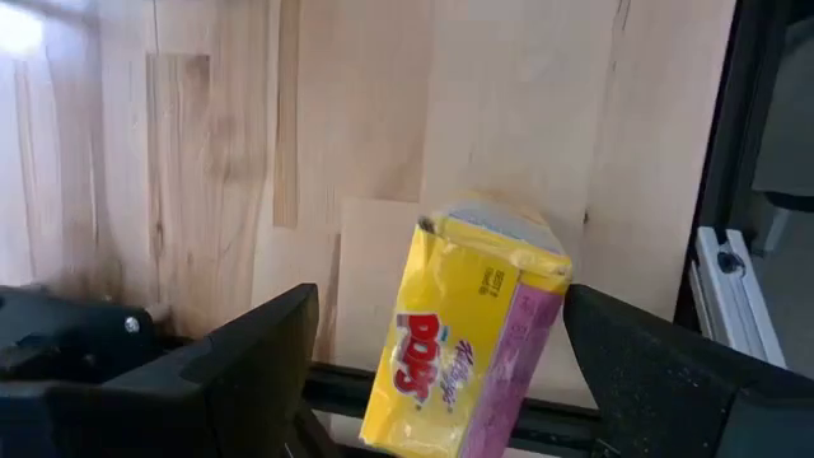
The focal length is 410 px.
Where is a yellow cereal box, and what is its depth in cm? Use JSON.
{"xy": [487, 269], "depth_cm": 10.8}
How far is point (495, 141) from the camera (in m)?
0.223
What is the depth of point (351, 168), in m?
0.238
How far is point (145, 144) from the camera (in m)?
0.259
